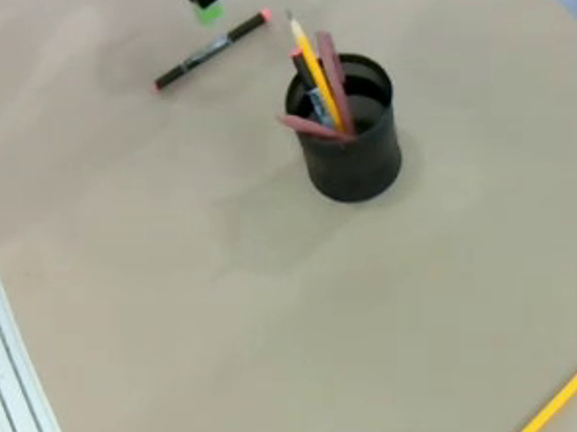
Query: How far apart are the spot at (546, 370) and the brown-red pen @ (329, 67) in real space, point to point?
(a) 60.6cm
(b) 28.5cm
(c) 19.5cm
(d) 41.6cm
Result: b
Query: Q: distance between the spot at (26, 30) and the spot at (225, 198)?
(a) 167.9cm
(b) 78.8cm
(c) 17.3cm
(d) 37.0cm
Result: d
Query: Looking at this photo, what's the depth of the spot at (225, 198)?
(a) 28.8cm
(b) 62.9cm
Result: b
Query: Which is the more faraway one, the spot at (456, 51) or the spot at (546, 370)?
(a) the spot at (546, 370)
(b) the spot at (456, 51)
Result: b
Query: Need depth of the spot at (398, 356) from the camera.
(a) 37.6cm
(b) 53.4cm
(c) 18.7cm
(d) 26.5cm
Result: b
Query: Measure how far the spot at (40, 225) and the spot at (513, 431) are from each other.
(a) 28.6cm
(b) 46.8cm
(c) 76.6cm
Result: b
